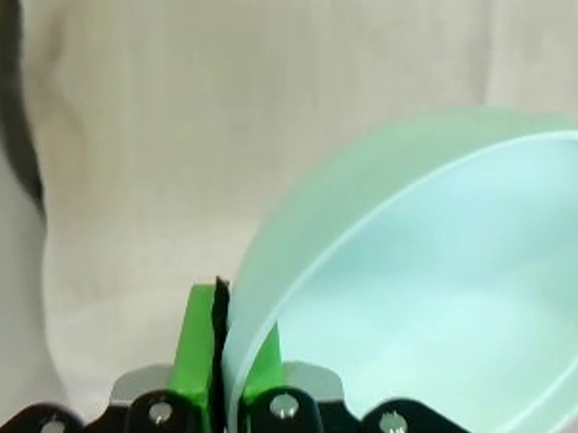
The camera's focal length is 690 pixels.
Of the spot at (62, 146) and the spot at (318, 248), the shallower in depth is the spot at (318, 248).
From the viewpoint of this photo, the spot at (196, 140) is 30 centimeters away.
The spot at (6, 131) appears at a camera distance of 26 centimeters.
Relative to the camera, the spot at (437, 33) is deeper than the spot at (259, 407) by 18 centimeters.
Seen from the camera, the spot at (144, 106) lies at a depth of 29 centimeters.
